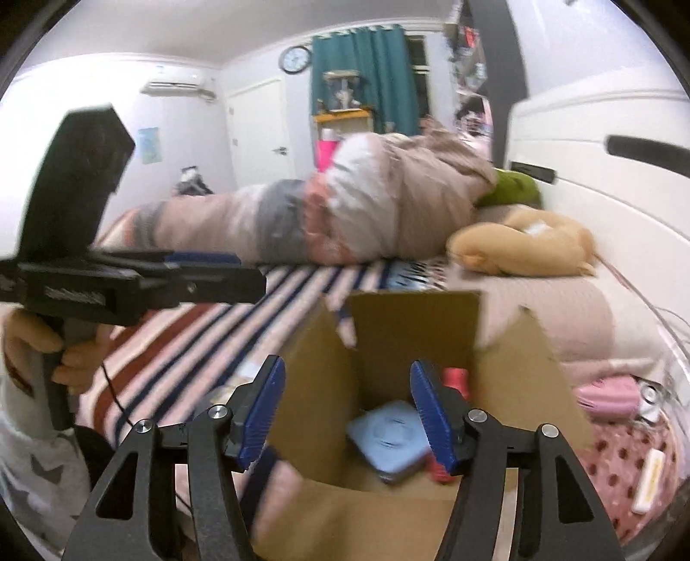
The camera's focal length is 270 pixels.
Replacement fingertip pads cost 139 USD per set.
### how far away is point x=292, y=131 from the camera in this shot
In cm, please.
277.5 centimetres

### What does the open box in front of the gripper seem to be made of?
Brown cardboard

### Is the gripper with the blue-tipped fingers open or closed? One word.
Open

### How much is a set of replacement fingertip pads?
139 USD

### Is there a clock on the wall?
Yes, a round clock hangs on the wall near the curtain.

